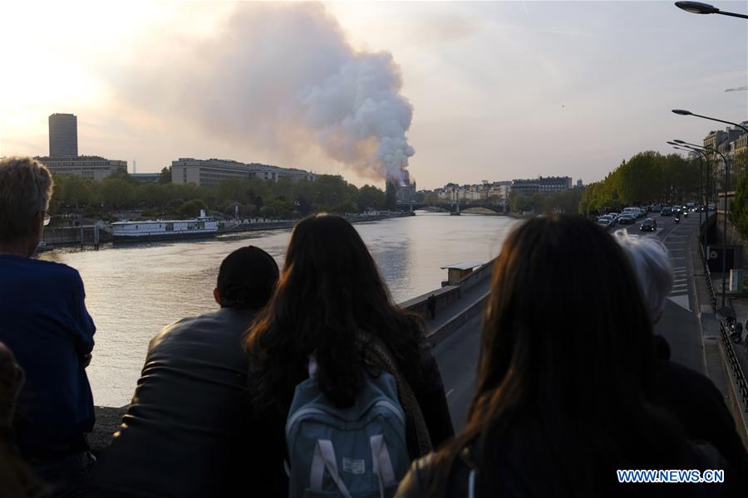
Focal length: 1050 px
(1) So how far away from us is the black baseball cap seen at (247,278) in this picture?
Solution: 11.9 feet
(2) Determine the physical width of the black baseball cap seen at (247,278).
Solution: 0.7 feet
